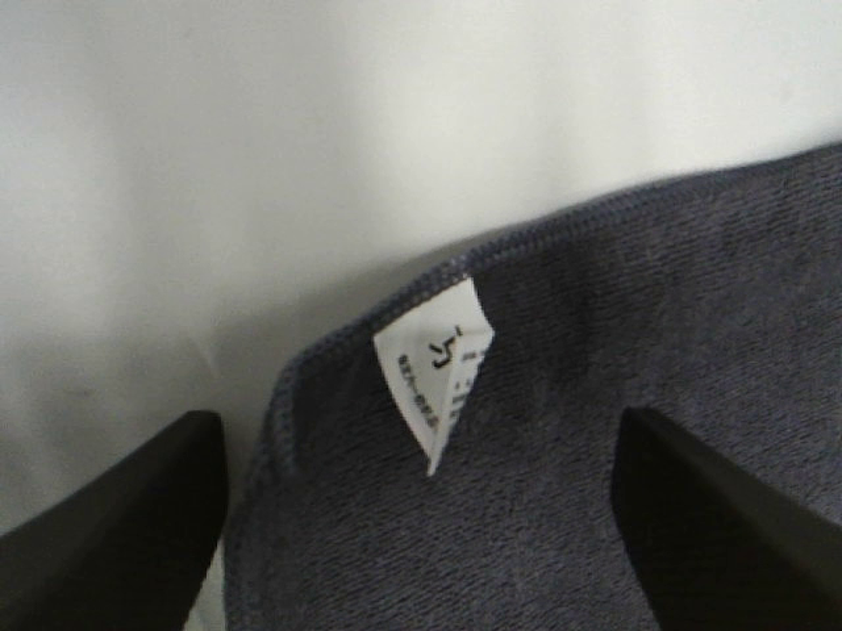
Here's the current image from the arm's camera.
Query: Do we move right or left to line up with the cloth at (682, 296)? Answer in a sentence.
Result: To line up with the cloth, the gripper must shift right.
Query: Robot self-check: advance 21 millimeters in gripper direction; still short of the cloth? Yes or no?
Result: yes
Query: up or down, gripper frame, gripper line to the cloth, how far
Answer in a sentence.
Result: The vertical component of the cloth's offset from the gripper axis, in the wrist image, is 18 millimeters up.
